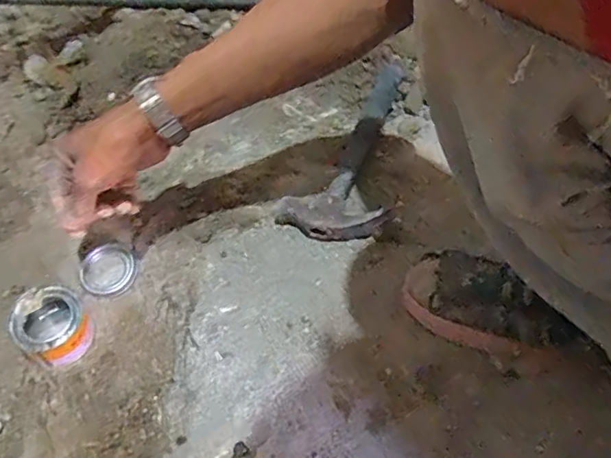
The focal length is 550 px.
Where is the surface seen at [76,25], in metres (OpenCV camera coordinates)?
(-0.329, -0.292, 0.774)

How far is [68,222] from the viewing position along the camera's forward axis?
1.640ft

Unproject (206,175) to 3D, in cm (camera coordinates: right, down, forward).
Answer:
(-12.3, -6.5, 67.1)

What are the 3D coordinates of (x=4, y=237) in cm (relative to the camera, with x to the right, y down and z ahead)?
(-35.3, 1.0, 62.9)

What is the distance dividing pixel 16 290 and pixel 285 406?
320 mm

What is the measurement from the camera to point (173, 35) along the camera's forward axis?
735mm

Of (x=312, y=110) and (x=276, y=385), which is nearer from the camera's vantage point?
(x=276, y=385)

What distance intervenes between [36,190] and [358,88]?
438 millimetres

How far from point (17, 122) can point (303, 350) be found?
517 mm

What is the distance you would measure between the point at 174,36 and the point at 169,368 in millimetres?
447

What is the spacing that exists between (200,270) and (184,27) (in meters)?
0.355

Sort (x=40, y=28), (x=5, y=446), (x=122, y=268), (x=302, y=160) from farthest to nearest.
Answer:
(x=40, y=28), (x=302, y=160), (x=122, y=268), (x=5, y=446)

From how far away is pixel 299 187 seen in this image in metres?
0.670

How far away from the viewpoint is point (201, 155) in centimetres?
69.3

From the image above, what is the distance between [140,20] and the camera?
724mm

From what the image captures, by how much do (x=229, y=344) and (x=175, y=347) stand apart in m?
0.057

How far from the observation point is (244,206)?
2.123 feet

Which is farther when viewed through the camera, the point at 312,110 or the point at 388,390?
the point at 312,110

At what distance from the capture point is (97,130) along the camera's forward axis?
0.468 m

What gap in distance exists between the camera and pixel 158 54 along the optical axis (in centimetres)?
72.4

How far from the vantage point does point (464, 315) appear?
0.520m

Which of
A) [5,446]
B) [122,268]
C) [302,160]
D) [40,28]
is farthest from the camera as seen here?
[40,28]

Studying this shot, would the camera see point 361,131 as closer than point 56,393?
No
